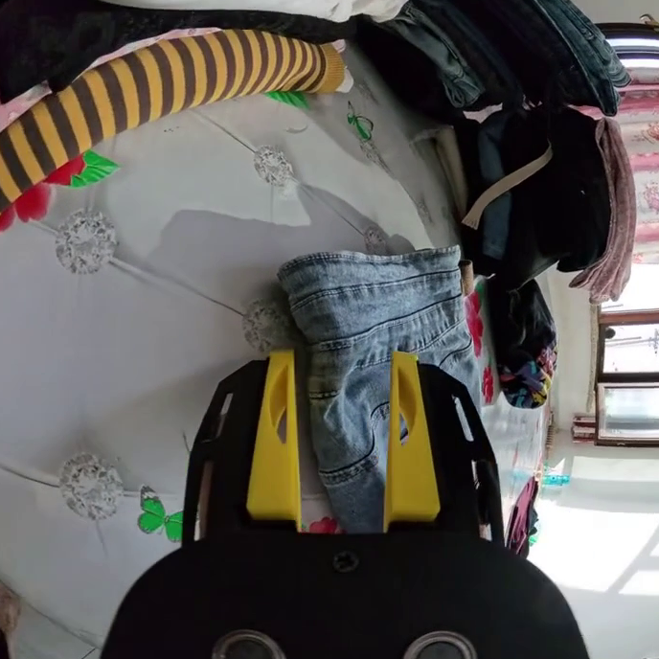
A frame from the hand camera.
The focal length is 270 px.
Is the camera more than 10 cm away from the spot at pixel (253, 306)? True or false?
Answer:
true
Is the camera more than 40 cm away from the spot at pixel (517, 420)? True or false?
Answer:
true
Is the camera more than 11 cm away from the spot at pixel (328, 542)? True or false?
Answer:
false
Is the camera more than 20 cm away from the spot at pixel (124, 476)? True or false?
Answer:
false
